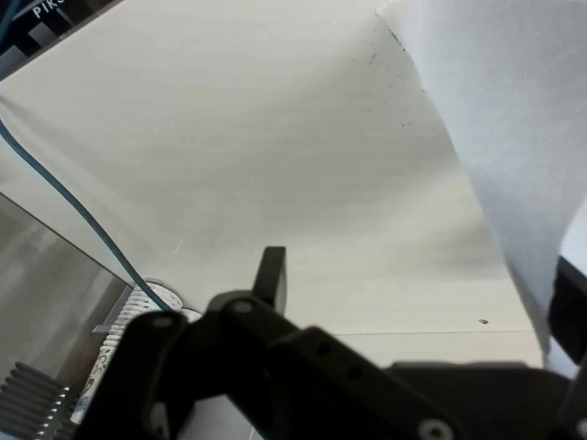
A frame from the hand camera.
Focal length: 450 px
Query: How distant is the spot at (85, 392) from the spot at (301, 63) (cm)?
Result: 61.2 cm
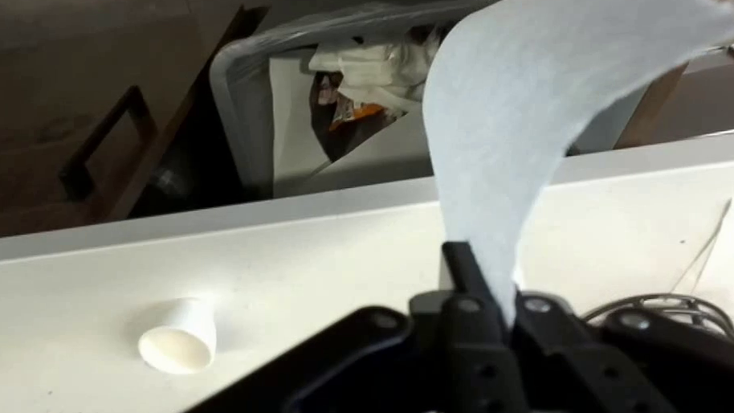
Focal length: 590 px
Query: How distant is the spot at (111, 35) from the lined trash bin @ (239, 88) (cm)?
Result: 64.8 cm
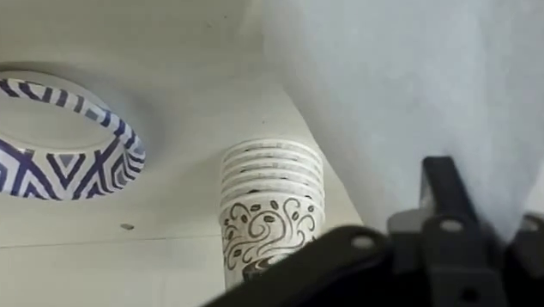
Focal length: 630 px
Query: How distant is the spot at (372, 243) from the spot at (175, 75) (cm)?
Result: 34.7 cm
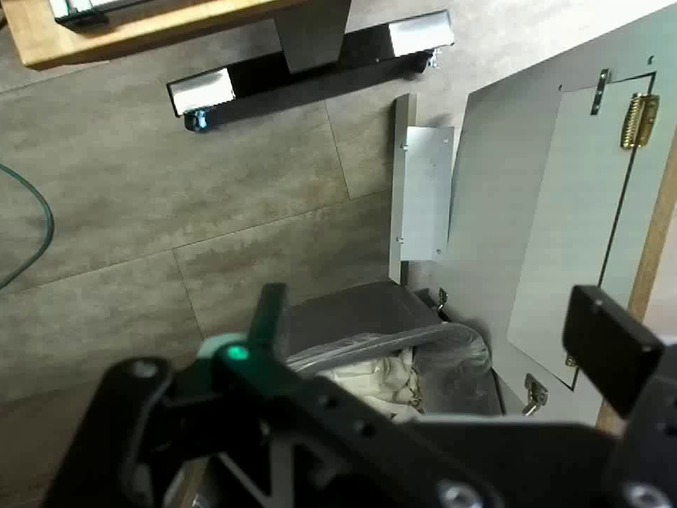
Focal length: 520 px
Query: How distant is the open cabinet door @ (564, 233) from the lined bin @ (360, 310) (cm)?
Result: 53.5 cm
